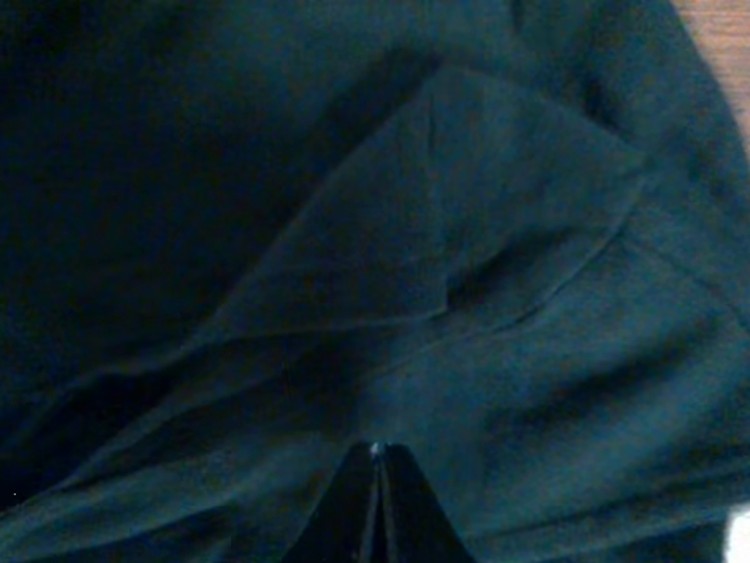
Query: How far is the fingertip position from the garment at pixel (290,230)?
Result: 7.2 cm.
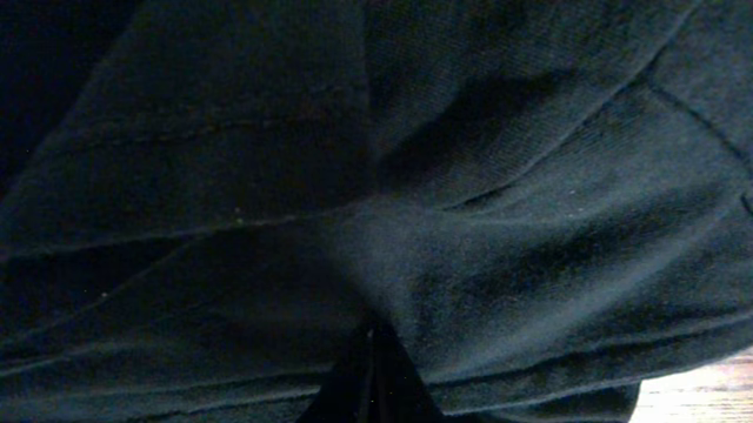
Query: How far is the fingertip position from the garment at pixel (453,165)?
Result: 5.0 cm.
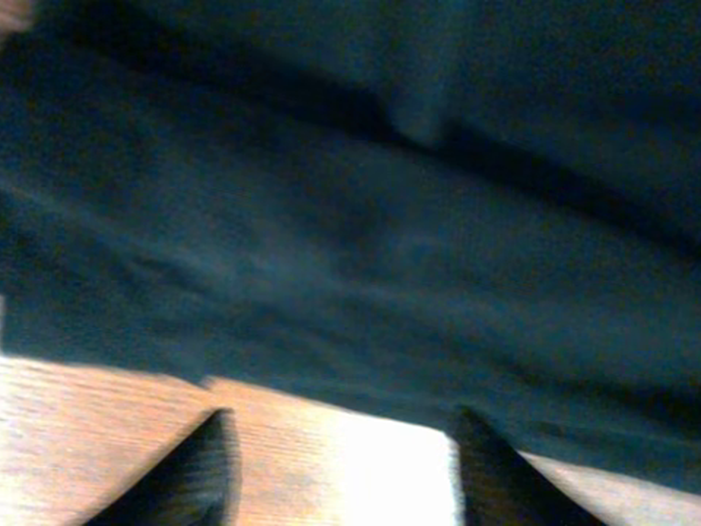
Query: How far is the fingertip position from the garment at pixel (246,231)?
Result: 5.2 cm.
